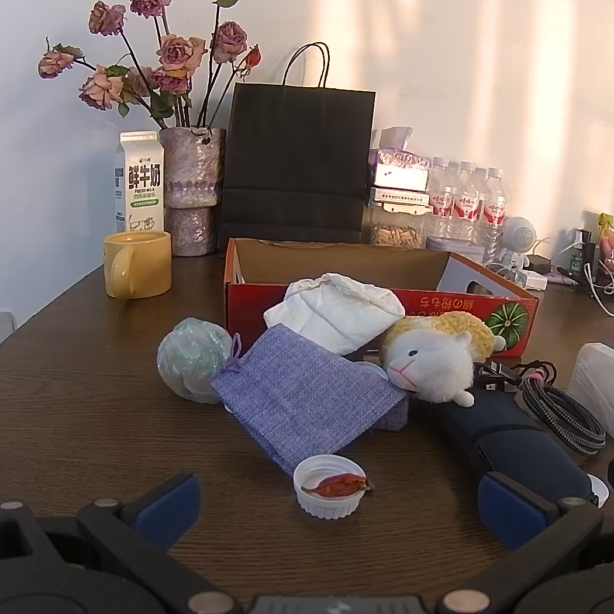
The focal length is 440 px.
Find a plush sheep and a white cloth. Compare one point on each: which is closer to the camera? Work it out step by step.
Plush sheep: at (431, 359), depth ~ 30.0 cm
White cloth: at (338, 312), depth ~ 35.6 cm
Comparison: 30.0 < 35.6
Answer: plush sheep
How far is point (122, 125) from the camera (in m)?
0.714
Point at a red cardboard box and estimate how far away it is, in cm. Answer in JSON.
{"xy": [431, 302], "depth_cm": 41.4}
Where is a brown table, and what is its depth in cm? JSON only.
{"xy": [51, 423], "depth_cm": 27.8}
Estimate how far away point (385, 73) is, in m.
0.738
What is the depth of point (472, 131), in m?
0.808
